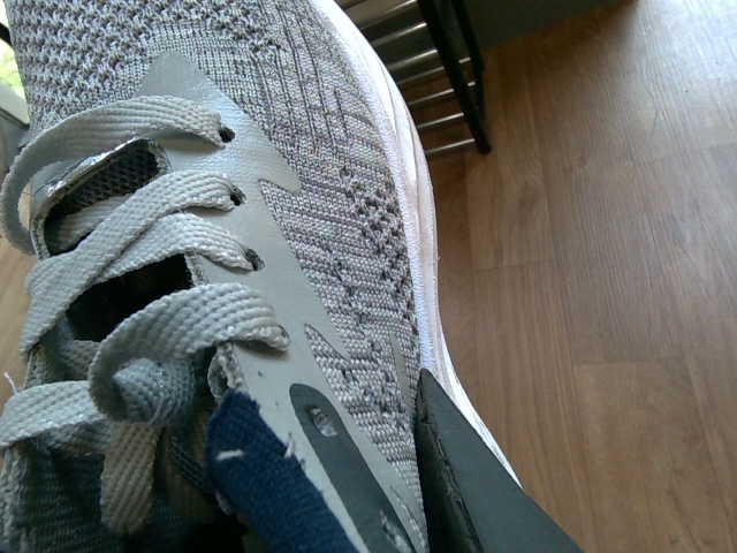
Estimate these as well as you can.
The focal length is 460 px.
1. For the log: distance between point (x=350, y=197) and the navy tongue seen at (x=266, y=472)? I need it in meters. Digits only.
0.057
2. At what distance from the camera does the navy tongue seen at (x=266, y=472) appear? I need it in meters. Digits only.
0.056
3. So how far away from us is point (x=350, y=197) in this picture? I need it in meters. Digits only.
0.094
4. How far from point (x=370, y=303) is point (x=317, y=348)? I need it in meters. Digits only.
0.018
